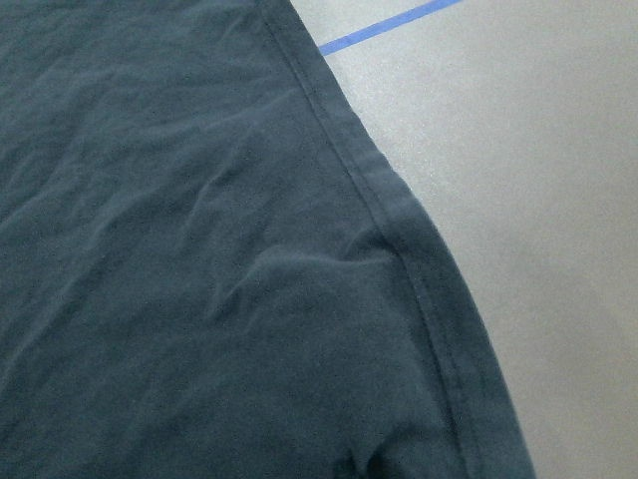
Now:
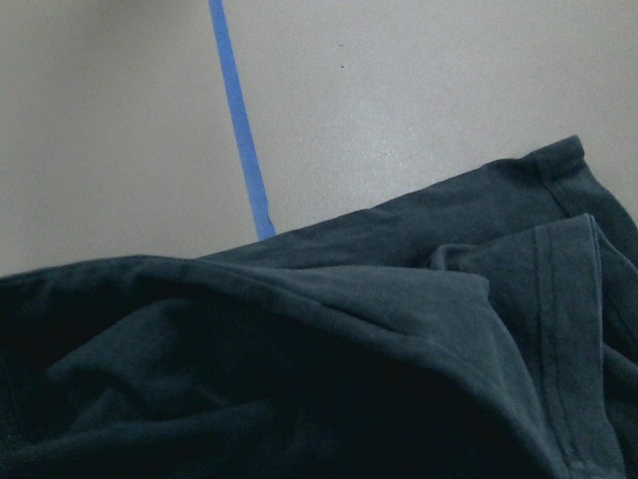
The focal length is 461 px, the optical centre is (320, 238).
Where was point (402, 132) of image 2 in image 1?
out of view
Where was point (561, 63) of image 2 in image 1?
out of view
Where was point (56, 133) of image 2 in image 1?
out of view
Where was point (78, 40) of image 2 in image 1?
out of view
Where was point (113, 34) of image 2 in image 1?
out of view
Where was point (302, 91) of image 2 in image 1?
out of view
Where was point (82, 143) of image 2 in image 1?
out of view
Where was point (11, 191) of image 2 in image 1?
out of view
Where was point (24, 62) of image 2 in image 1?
out of view
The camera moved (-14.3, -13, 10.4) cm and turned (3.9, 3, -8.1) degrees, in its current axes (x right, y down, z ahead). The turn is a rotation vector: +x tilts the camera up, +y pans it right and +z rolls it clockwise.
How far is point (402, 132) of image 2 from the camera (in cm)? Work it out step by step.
Same point in image 1: out of view, so can't triangulate
Estimated depth ≈ 28.1 cm
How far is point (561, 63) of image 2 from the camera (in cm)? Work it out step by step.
Same point in image 1: out of view, so can't triangulate
Estimated depth ≈ 30.3 cm
